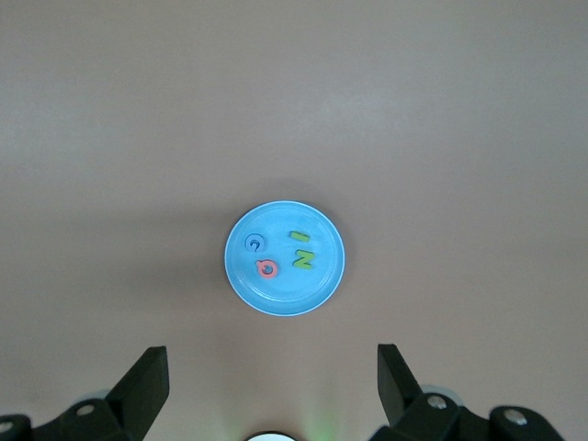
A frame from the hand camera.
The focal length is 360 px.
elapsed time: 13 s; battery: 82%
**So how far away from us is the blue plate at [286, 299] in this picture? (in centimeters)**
Maybe 61.6 cm.

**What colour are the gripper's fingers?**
Black

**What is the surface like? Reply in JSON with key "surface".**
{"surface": "plain, smooth, greyish-beige"}

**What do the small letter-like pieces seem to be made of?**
They seem to be made of plastic or foam.

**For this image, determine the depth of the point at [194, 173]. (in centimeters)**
Roughly 58.2 cm.

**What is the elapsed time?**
The elapsed time is 13 seconds.

